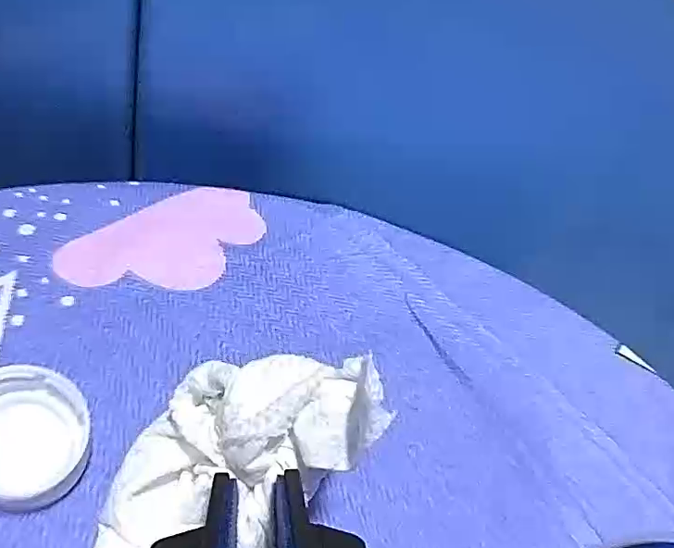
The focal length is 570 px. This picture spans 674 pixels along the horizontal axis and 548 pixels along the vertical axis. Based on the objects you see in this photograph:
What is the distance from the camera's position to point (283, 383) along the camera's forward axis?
0.135 meters

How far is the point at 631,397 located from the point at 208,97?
0.223 metres

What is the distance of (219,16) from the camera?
0.703 feet

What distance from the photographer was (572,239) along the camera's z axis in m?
0.303

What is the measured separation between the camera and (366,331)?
199 mm

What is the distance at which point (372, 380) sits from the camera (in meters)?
0.144

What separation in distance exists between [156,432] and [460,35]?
0.195m

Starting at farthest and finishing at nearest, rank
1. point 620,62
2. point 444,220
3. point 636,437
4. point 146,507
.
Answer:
1. point 444,220
2. point 620,62
3. point 636,437
4. point 146,507

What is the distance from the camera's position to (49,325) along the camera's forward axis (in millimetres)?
164

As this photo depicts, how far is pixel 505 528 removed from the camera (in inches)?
6.17

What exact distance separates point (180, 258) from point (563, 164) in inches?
7.53

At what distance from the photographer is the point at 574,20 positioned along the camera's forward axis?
0.217 m

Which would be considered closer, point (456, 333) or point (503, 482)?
point (503, 482)

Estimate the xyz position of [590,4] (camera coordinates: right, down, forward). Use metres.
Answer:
(0.113, -0.119, 0.211)

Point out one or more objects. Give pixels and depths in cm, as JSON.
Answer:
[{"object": "crumpled white paper tissue", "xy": [245, 429], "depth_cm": 12.5}, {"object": "white round plastic lid", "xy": [17, 438], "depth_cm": 12.7}, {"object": "purple patterned tablecloth", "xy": [486, 382], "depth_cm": 19.8}]

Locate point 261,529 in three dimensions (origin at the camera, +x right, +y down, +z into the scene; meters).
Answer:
(-0.016, 0.058, 0.121)

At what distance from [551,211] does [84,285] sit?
0.756ft

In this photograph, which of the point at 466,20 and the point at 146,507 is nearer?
the point at 146,507
